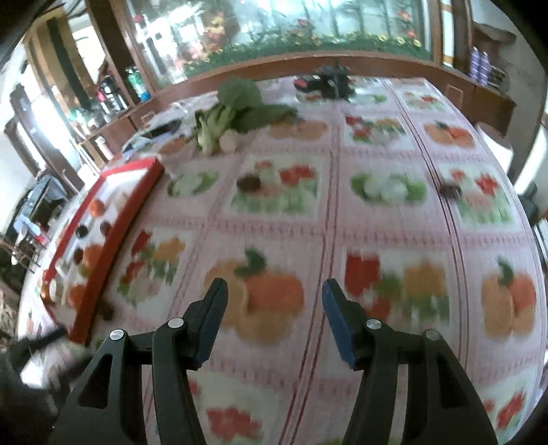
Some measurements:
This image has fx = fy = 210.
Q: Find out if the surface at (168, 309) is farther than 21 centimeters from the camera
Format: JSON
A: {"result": false}
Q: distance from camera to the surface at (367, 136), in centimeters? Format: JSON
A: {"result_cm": 24.8}
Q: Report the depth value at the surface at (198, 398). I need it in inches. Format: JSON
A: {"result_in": 4.6}
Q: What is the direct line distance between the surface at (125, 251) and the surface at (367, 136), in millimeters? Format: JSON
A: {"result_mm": 356}
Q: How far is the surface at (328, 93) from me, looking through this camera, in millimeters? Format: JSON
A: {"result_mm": 335}
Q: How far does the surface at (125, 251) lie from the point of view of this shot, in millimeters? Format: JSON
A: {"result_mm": 222}
